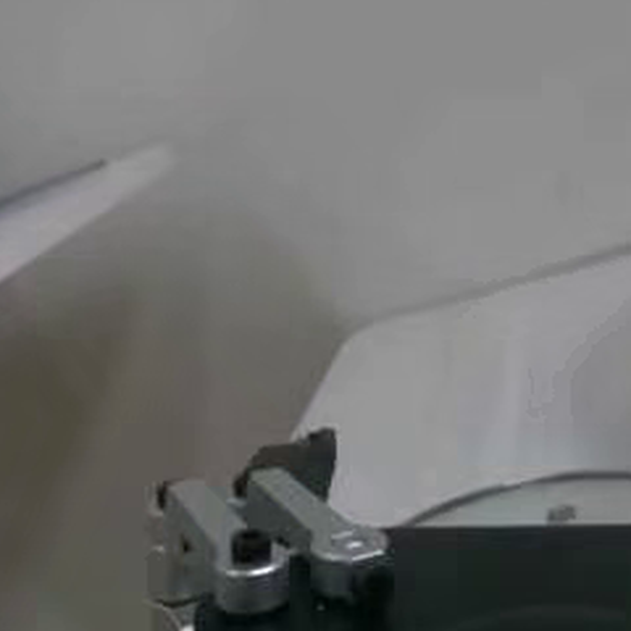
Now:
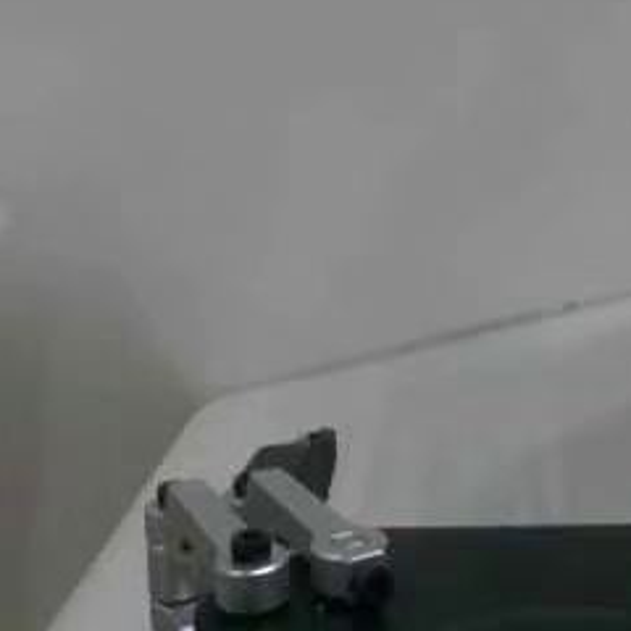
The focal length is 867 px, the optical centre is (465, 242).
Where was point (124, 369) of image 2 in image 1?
[279, 300]
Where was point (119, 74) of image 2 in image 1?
[265, 18]
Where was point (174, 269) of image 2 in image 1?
[322, 203]
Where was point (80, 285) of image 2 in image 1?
[235, 221]
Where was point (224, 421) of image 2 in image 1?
[377, 346]
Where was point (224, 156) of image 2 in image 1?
[366, 92]
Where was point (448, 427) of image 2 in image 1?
[598, 343]
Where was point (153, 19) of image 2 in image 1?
out of view
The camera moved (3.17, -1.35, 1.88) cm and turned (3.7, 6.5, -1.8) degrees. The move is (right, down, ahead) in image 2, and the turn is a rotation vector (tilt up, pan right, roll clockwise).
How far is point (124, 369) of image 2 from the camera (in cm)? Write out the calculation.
In image 1: (279, 300)
Lens distortion: small
Without the rotation = (279, 300) rotated by (-3.7, -6.5, 1.8) degrees = (169, 352)
Shift in x = 169 - 124 = 45 px
Pixels from centre = 169 - 465 = -296 px
Depth = (focal length * move right - pixels from centre * move ahead) / shift = (867 * 3.17 - (-296) * 1.88) / 45 = (2748.39 - (-556.48)) / 45 = 3304.87 / 45 = 73.4 cm
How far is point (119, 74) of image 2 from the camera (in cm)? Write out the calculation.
In image 1: (265, 18)
Lens distortion: small
Without the rotation = (265, 18) rotated by (-3.7, -6.5, 1.8) degrees = (169, 63)
Shift in x = 169 - 119 = 50 px
Pixels from centre = 169 - 465 = -296 px
Depth = (focal length * move right - pixels from centre * move ahead) / shift = (867 * 3.17 - (-296) * 1.88) / 50 = (2748.39 - (-556.48)) / 50 = 3304.87 / 50 = 66.1 cm
